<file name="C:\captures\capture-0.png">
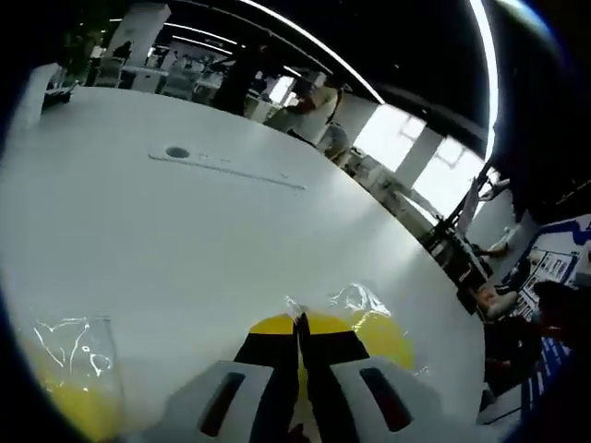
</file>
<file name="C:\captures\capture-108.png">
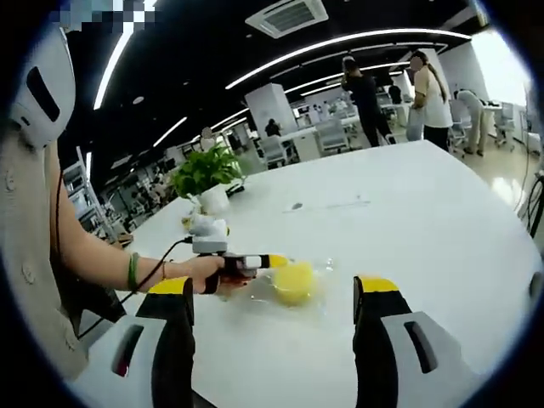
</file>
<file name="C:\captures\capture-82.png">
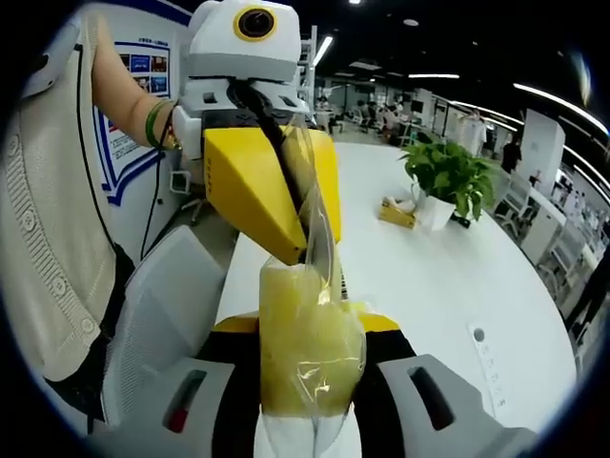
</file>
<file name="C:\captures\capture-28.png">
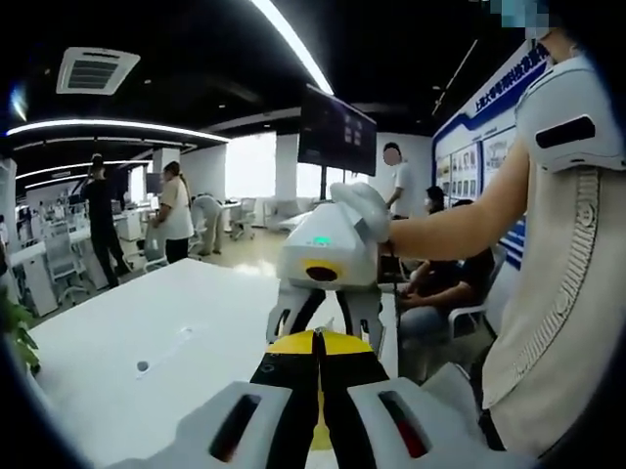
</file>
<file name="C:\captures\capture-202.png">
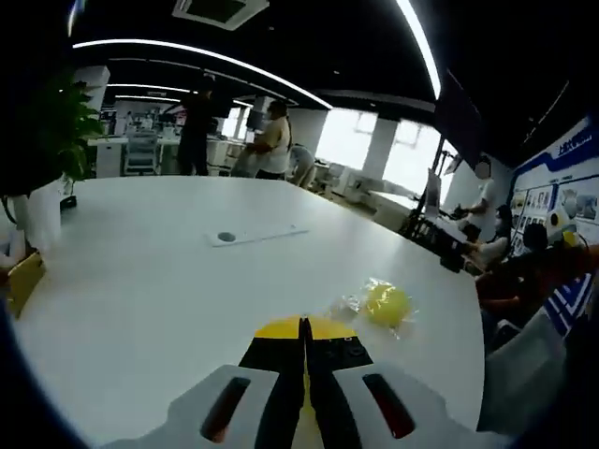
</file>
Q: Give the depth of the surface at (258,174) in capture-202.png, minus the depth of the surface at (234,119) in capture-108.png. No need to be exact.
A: -306 centimetres
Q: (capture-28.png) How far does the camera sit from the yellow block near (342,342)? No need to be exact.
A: 9 centimetres
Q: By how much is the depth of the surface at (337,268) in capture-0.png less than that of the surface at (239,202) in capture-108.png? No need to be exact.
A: 65 centimetres
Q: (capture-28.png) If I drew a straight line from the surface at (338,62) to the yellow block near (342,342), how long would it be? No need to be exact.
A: 301 centimetres
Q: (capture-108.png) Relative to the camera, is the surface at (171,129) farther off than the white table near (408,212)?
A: yes
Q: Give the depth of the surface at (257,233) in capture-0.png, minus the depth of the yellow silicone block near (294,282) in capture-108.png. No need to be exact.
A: -7 centimetres
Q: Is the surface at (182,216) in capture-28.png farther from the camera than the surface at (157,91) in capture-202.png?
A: no
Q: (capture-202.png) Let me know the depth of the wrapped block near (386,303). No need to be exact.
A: 28 centimetres
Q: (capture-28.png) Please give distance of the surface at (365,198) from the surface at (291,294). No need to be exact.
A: 10 centimetres
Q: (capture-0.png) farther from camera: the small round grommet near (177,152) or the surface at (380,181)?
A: the surface at (380,181)
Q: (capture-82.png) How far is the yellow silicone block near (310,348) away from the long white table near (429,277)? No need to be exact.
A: 53 centimetres
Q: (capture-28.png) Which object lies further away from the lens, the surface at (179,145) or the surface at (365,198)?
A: the surface at (179,145)
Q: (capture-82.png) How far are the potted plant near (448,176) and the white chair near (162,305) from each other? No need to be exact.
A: 76 centimetres
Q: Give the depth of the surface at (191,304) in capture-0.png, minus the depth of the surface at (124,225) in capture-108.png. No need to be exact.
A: -398 centimetres
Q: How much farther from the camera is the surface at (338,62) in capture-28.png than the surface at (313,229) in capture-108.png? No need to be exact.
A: 154 centimetres
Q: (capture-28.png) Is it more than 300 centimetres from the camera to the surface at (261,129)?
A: yes
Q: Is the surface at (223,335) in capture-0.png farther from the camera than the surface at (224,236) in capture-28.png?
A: no
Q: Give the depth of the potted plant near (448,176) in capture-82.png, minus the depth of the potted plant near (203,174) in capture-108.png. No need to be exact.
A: -27 centimetres
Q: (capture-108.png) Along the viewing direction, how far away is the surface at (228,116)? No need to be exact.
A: 511 centimetres
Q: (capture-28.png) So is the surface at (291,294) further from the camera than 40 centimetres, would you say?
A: no
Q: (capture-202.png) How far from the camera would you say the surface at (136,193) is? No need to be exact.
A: 47 centimetres
